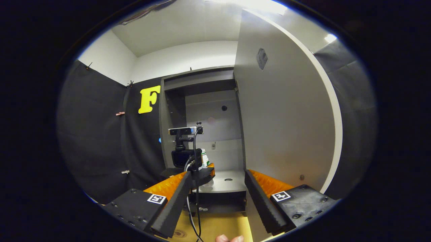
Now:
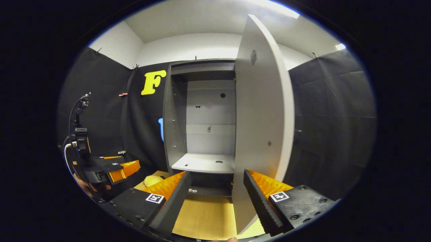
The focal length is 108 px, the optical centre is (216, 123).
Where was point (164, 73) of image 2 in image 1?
[159, 88]
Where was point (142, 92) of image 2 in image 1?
[139, 111]
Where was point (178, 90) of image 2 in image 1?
[174, 107]
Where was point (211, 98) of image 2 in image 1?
[212, 113]
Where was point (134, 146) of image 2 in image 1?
[137, 165]
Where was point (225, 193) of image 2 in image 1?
[238, 208]
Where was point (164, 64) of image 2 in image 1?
[159, 79]
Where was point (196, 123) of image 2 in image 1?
[199, 140]
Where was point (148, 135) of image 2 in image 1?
[150, 155]
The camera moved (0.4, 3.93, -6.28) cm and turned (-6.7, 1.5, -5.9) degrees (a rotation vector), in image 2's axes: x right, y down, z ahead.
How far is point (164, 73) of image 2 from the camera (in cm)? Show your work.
Same point in image 1: (159, 88)
Lens distortion: too large to triangulate
Depth by eye ≈ 96.0 cm
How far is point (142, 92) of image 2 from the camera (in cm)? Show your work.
Same point in image 1: (139, 111)
Lens distortion: too large to triangulate
Depth by eye ≈ 97.5 cm
